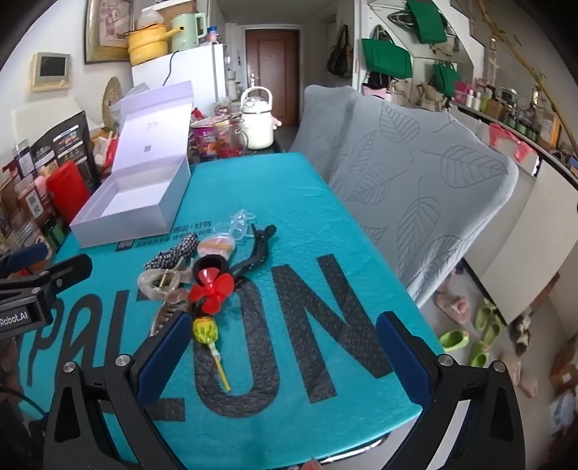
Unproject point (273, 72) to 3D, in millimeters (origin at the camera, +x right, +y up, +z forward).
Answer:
(-181, 2975, 2963)

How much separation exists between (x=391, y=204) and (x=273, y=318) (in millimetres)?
338

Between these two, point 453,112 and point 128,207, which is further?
point 453,112

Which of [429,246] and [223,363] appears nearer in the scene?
[223,363]

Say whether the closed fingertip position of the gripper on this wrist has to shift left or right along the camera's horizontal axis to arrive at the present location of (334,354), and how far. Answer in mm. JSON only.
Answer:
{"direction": "right", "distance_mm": 47}

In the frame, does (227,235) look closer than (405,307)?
No

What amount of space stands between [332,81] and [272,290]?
273.9 centimetres

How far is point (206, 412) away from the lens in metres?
0.15

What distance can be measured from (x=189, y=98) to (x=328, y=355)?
67.6cm

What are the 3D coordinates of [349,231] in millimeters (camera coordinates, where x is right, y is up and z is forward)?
(96, 22, 320)

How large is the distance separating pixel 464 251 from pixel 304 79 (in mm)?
3815

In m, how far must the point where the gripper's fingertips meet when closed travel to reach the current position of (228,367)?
0.11

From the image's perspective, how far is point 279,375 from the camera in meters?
0.18

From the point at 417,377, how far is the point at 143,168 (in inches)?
23.79

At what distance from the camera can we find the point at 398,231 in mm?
392

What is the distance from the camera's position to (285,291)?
254 mm

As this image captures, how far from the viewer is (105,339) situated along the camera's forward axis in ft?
0.63

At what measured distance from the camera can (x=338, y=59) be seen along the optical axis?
153.5cm

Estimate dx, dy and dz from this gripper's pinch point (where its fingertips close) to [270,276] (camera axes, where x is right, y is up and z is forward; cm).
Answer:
(-1.8, 0.0, 14.3)

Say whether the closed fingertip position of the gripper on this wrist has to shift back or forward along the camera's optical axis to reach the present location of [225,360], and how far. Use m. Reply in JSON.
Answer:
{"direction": "forward", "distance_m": 0.063}

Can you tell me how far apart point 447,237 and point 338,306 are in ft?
0.77

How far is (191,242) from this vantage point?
0.950ft

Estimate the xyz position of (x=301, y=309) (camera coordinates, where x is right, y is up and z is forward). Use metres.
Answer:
(0.019, -0.068, 0.236)

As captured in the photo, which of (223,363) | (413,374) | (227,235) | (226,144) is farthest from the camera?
(226,144)

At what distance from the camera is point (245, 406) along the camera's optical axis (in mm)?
158

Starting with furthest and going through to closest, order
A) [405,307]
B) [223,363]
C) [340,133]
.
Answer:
[340,133], [405,307], [223,363]

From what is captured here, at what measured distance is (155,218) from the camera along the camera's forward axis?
0.31 meters
